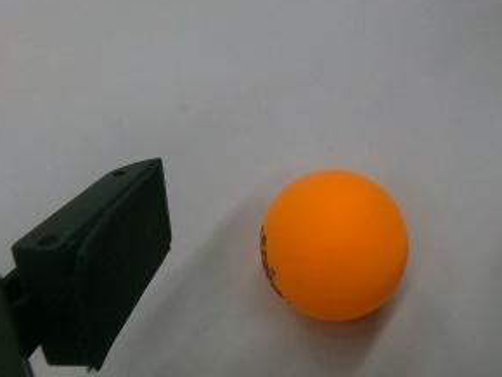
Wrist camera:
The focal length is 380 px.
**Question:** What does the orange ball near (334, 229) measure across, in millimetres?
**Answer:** around 37 mm

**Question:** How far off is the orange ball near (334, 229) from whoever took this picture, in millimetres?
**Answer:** around 88 mm

